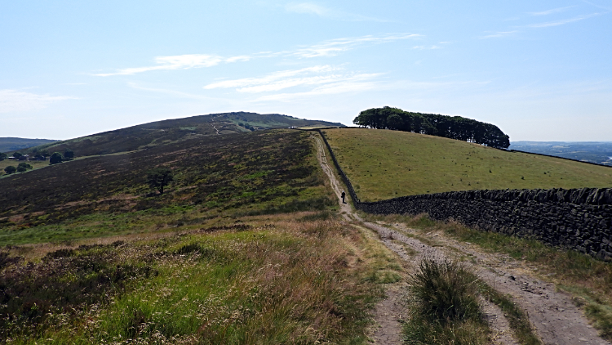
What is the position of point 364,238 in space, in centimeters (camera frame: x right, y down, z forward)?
(307, 345, 1656)

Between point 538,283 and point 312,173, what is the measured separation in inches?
1956

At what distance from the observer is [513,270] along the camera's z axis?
31.4 feet

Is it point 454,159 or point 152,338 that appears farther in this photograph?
point 454,159

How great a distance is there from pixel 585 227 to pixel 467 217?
721cm

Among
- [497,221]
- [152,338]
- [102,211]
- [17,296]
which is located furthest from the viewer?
[102,211]

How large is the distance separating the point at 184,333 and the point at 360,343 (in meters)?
3.12

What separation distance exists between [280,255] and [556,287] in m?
7.27

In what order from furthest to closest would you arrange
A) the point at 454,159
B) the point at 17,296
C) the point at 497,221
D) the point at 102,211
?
the point at 454,159, the point at 102,211, the point at 497,221, the point at 17,296

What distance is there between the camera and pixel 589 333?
5578 millimetres

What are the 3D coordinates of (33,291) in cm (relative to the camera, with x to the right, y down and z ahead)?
(-571, 248, 659)

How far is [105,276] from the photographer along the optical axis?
765 cm

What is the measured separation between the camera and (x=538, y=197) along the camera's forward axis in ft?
38.8

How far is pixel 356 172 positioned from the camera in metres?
53.7

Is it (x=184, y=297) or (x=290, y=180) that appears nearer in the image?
(x=184, y=297)

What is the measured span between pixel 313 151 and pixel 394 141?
19.5 m

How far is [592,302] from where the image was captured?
6691 mm

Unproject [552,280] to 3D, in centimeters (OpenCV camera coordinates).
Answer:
(659, 287, 841)

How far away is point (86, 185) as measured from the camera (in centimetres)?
7100

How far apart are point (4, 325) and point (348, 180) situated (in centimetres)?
4467

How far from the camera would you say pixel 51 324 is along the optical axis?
515 cm

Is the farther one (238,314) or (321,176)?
(321,176)

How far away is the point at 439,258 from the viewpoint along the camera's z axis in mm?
10922
